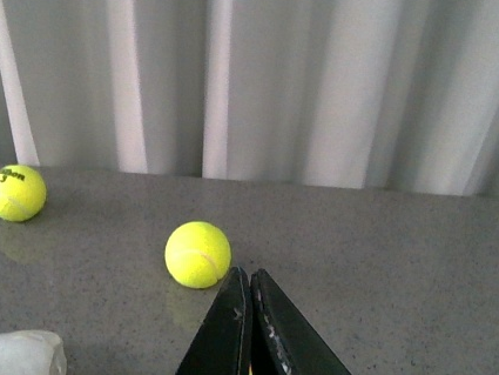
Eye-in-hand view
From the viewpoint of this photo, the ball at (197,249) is 45.5cm away.
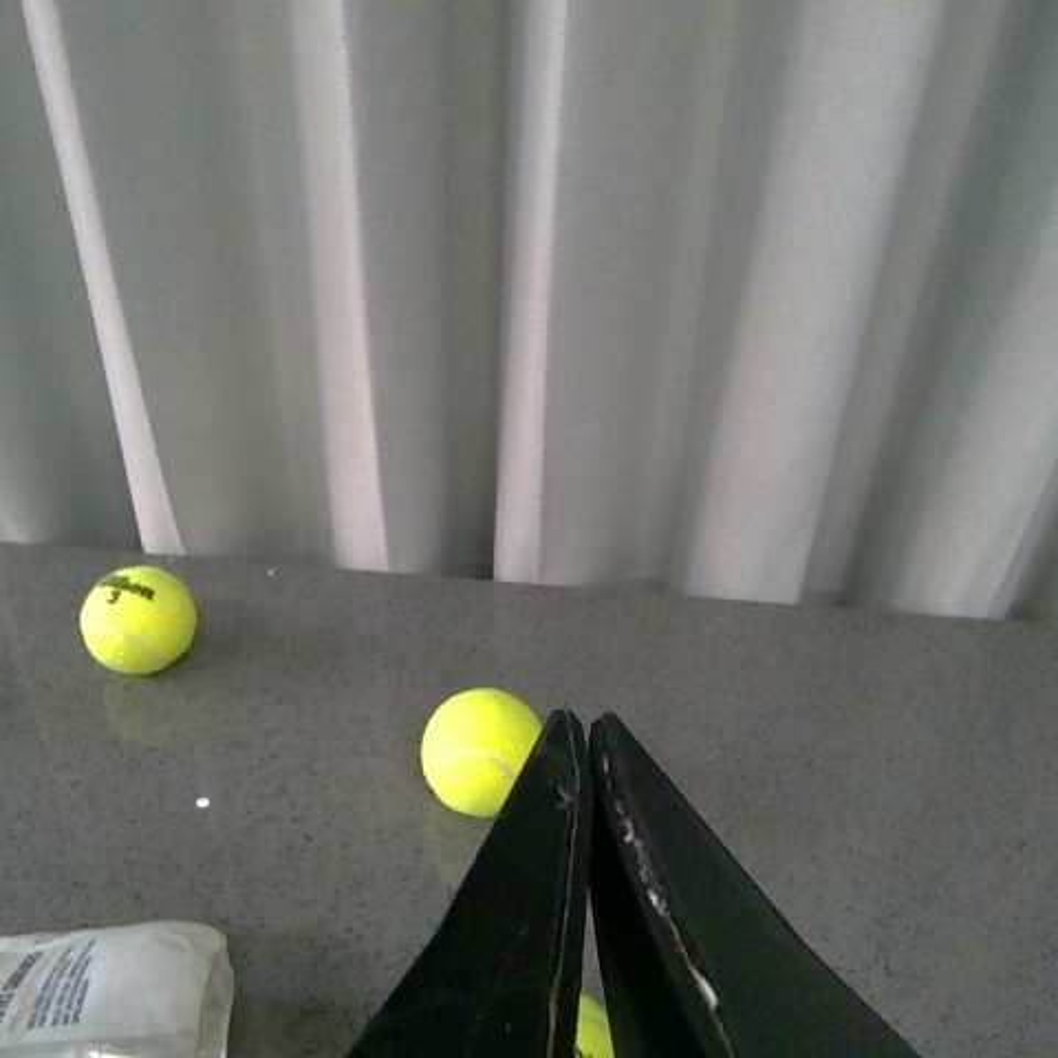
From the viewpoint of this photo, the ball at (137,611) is 53.1cm away.
